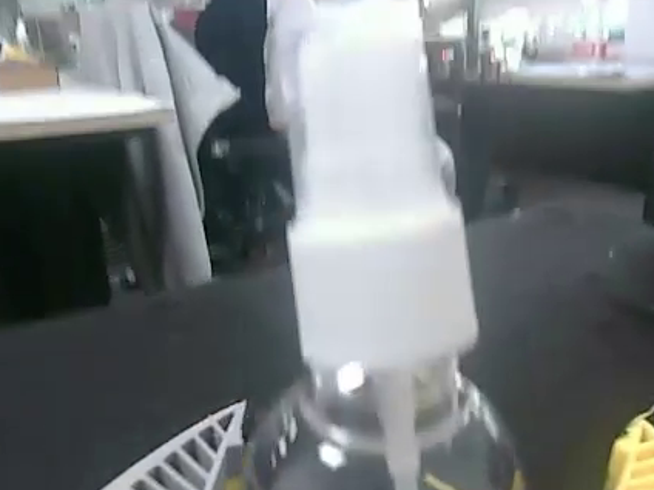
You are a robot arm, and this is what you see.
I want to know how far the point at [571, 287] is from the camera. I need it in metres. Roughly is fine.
0.4

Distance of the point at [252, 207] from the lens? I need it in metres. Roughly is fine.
1.7

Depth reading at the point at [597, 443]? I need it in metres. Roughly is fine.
0.3

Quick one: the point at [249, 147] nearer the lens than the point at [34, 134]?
nope

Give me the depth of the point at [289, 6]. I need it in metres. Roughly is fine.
1.6

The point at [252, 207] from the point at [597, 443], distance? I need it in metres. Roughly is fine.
1.5

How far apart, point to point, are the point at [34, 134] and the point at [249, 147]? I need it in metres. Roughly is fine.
0.6

